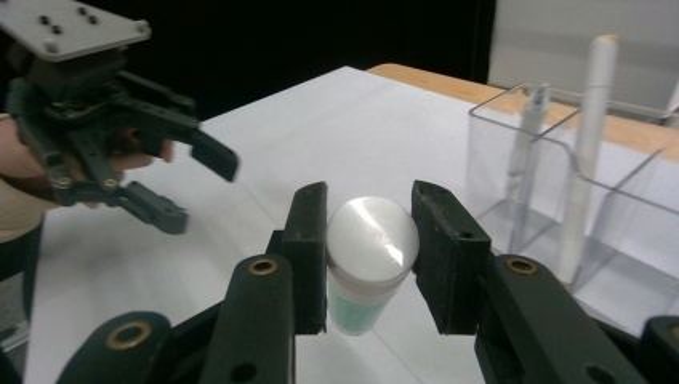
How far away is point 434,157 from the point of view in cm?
36.1

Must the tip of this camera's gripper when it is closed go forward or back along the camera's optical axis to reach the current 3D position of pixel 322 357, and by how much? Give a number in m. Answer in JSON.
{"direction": "forward", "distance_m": 0.097}

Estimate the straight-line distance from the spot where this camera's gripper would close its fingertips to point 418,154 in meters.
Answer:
0.27

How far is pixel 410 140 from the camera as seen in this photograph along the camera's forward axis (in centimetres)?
39.8

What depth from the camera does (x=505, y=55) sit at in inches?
66.02

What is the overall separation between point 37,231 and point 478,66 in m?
1.86

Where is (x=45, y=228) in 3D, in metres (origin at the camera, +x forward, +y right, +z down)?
(0.366, -0.310, 0.039)

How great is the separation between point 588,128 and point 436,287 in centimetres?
17.6

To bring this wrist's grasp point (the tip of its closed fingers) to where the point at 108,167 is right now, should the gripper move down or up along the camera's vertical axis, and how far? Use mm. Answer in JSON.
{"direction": "up", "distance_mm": 21}

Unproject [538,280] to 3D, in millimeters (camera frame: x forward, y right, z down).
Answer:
(64, 37, 17)

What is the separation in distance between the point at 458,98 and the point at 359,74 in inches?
6.96

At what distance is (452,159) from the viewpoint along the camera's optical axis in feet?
1.16

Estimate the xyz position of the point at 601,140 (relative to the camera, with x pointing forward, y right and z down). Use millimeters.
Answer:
(198, 150, -29)

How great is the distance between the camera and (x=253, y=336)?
5.1 cm

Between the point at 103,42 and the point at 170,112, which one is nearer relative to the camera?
the point at 103,42

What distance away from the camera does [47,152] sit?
0.640 ft

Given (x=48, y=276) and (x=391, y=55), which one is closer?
(x=48, y=276)

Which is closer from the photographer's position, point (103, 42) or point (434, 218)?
point (434, 218)

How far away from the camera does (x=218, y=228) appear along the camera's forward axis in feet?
1.07

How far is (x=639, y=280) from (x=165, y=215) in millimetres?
272

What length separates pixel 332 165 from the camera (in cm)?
38.2

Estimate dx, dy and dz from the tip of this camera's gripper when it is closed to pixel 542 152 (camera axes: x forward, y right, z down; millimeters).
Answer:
(70, 98, -27)

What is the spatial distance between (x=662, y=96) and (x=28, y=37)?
1.77 m

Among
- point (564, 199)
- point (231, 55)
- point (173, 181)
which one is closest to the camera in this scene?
point (564, 199)

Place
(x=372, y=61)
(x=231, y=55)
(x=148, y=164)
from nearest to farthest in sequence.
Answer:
(x=148, y=164)
(x=231, y=55)
(x=372, y=61)

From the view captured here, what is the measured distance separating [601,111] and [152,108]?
0.924ft

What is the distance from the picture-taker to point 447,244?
77 millimetres
